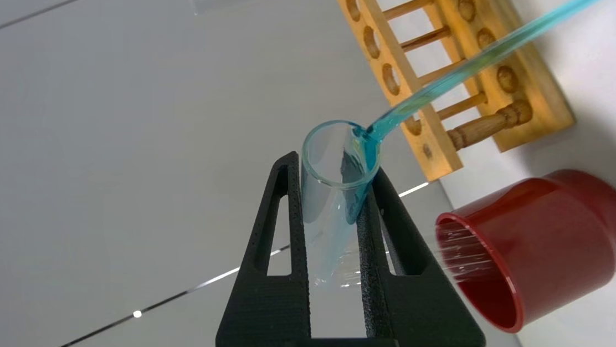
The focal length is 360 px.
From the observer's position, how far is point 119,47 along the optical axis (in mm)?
437

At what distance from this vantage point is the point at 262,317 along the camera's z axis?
7.2cm

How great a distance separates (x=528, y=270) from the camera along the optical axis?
0.198m

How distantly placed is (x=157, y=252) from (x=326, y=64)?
12.07 inches

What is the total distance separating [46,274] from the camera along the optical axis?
15.64 inches

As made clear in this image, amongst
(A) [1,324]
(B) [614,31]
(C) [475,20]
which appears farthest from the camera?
(A) [1,324]

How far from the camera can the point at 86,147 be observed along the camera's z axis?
16.50 inches

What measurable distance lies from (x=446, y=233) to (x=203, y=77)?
334mm

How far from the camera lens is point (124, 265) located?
406mm

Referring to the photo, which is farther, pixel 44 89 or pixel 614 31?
pixel 44 89

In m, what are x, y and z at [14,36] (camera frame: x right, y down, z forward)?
(-0.361, -0.168, 0.427)

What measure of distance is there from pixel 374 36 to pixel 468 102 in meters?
0.087

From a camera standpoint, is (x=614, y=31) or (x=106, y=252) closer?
(x=614, y=31)

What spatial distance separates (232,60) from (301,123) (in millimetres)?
117

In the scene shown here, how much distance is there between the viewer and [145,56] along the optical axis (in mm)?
438

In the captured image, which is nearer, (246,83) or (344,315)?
(344,315)

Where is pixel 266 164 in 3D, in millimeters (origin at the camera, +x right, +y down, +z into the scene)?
(-51, -11, 431)

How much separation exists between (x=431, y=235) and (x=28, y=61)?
0.534 meters

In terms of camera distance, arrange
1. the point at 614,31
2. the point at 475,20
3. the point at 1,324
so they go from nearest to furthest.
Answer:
the point at 614,31
the point at 475,20
the point at 1,324

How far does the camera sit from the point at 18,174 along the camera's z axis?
0.408 metres

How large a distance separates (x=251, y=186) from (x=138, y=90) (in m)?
0.183

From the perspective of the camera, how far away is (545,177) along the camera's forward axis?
0.789ft

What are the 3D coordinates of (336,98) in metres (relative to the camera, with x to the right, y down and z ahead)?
(0.035, -0.093, 0.447)
